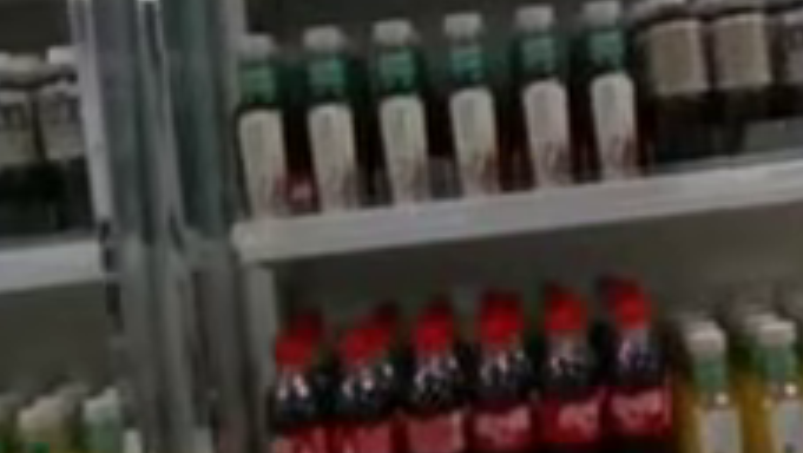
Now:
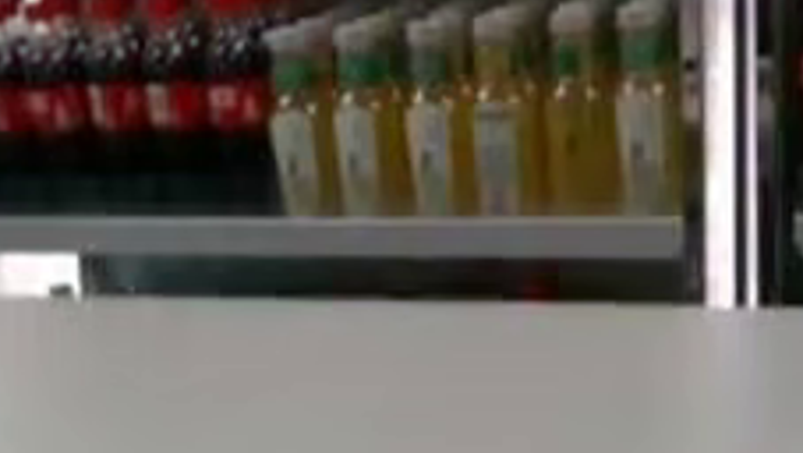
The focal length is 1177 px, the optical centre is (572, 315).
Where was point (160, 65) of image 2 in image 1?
out of view
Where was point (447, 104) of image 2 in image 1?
out of view
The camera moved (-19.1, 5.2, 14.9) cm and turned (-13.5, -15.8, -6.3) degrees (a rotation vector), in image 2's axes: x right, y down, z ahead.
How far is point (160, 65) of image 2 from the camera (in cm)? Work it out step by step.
Match in image 1: out of view, so can't triangulate
Depth by eye ~ 123.1 cm
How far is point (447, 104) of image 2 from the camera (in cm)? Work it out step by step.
Match in image 1: out of view, so can't triangulate
Depth by eye ~ 117.3 cm
